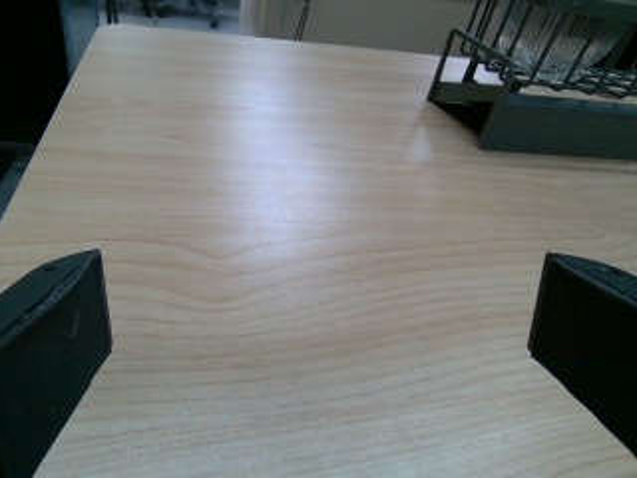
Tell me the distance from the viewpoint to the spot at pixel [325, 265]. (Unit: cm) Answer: It's roughly 19.4 cm from the lens.
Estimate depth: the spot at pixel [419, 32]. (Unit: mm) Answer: 1677 mm, roughly.
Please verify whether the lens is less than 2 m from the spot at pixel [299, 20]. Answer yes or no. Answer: yes
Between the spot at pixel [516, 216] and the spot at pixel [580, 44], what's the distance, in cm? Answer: Just about 13.4 cm.
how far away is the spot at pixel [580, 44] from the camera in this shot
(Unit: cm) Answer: Close to 29.9 cm.
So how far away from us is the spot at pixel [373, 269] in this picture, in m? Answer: I'd say 0.198 m.
